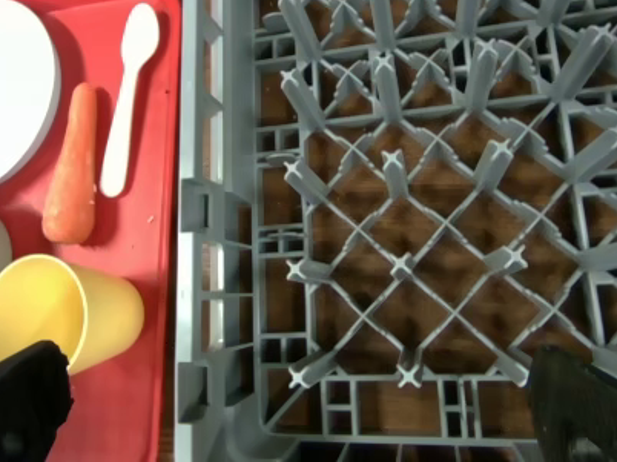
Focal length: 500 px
- offset from gripper axis to the grey rack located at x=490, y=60: right 4.1 inches, up 0.8 inches
- gap fingertips the cup located at x=57, y=301: 11.8 inches
- offset from gripper axis to the spoon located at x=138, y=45: left 5.1 inches, up 0.3 inches
- the carrot horizontal side vs hand: left
- the grey rack along-axis distance ahead of gripper: 7.8 inches
